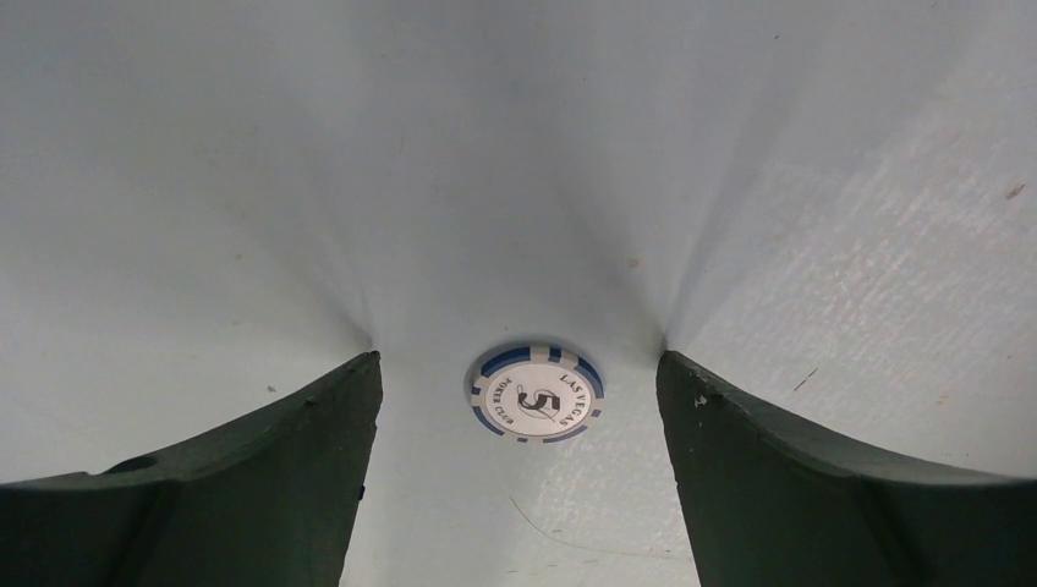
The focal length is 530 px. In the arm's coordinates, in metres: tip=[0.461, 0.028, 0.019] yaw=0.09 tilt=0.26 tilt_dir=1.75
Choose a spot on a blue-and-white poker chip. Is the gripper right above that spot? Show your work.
Blue-and-white poker chip: pixel (538, 390)
Where the gripper would land: (516, 361)
Gap right in the image ~ 0.006 m
Gap up in the image ~ -0.012 m
Image right, in the arm's axes = (cos(yaw), sin(yaw)) = (cos(0.09), sin(0.09)) = (0.996, 0.090)
Image up, in the arm's axes = (-sin(yaw), cos(yaw)) = (-0.090, 0.996)
Move = gap right * image right + gap up * image up = 0.006 * (0.996, 0.090) + (-0.012) * (-0.090, 0.996) = (0.007, -0.011) m
New position = tip + move = (0.461, 0.028) + (0.007, -0.011) = (0.468, 0.017) m
Distance to move = sqrt(0.007**2 + (-0.011)**2) = 0.013 m
Lined up (within 0.02 m)? 0.013 < 0.02, so yes
